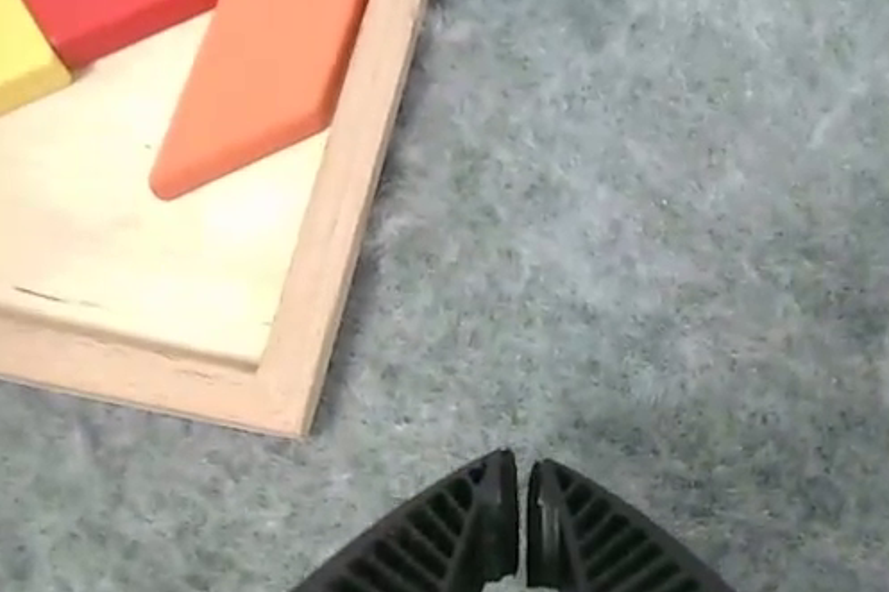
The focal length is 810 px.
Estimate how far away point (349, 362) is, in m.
0.162
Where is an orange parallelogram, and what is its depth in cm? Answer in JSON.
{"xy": [270, 58], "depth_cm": 16.4}
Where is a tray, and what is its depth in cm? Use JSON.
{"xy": [331, 272], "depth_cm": 15.7}
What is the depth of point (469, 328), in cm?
16.6
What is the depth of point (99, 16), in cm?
16.6
